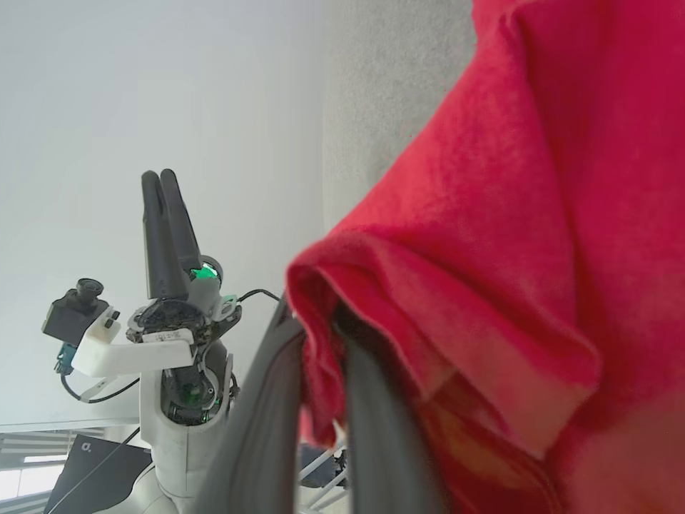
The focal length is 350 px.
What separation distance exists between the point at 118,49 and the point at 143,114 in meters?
0.111

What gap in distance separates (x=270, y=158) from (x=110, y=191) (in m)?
0.313

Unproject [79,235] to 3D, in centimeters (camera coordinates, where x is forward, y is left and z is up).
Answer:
(64.7, 52.1, 4.3)

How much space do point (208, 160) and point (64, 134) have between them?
0.263 metres

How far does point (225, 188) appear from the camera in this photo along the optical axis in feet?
2.162

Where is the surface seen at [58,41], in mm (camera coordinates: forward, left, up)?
(541, 487, 370)

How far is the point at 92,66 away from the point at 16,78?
0.139m

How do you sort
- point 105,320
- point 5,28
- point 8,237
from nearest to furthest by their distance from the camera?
1. point 105,320
2. point 5,28
3. point 8,237

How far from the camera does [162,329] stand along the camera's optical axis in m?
0.229

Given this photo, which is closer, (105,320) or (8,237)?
(105,320)

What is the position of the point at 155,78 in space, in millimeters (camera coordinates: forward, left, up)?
(581, 328, 316)

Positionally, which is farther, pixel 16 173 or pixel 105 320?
pixel 16 173

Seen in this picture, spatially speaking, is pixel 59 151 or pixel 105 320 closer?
pixel 105 320

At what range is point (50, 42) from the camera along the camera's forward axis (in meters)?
0.540

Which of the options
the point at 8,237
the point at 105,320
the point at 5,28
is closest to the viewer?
the point at 105,320

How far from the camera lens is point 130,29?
1.813 feet

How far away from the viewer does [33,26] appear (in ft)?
1.734

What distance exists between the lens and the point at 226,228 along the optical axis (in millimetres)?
686

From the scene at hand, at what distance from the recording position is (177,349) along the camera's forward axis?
0.737 feet

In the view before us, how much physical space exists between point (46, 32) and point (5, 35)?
71 mm

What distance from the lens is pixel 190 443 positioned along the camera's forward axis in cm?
26.6

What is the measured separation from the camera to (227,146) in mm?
635

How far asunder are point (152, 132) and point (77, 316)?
48.1 centimetres
